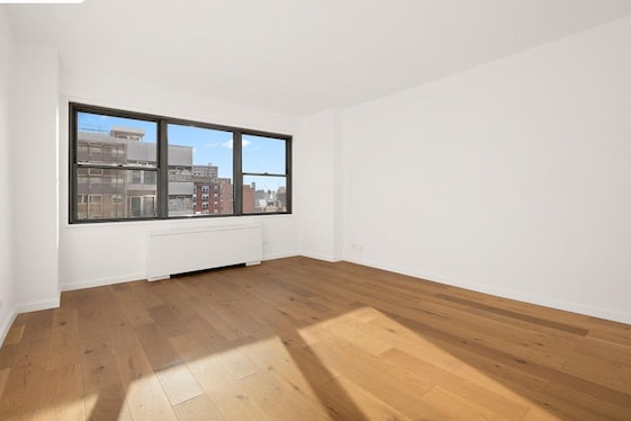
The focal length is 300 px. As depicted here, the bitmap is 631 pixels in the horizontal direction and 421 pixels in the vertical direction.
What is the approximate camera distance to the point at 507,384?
188 cm

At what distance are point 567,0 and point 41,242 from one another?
209 inches

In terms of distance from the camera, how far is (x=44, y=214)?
3219 millimetres

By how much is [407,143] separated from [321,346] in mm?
3178

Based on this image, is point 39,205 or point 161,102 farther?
point 161,102

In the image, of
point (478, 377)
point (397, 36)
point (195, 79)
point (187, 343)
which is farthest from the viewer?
point (195, 79)

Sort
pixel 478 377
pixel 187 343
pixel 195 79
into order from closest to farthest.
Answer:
pixel 478 377, pixel 187 343, pixel 195 79

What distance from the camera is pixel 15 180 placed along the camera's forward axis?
306 cm

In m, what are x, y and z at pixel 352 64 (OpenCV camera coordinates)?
(0.45, -1.75, 3.56)

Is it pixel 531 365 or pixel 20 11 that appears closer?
pixel 531 365

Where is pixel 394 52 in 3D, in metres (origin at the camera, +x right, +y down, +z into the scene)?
(0.86, -1.73, 3.23)

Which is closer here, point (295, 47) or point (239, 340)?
point (239, 340)

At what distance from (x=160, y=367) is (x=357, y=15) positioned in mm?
3120

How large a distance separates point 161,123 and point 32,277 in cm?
242

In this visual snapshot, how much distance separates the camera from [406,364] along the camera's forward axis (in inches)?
83.5

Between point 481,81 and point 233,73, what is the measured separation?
3.07 metres

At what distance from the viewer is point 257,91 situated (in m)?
4.48

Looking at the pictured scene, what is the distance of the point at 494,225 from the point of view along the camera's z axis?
11.6ft

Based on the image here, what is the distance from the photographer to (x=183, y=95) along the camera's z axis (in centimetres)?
454

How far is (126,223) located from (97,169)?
796 mm

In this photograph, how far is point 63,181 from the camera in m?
3.69

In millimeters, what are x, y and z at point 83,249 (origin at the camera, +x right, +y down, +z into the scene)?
(-2876, 473, 3904)

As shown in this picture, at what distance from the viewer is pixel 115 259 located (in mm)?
4113
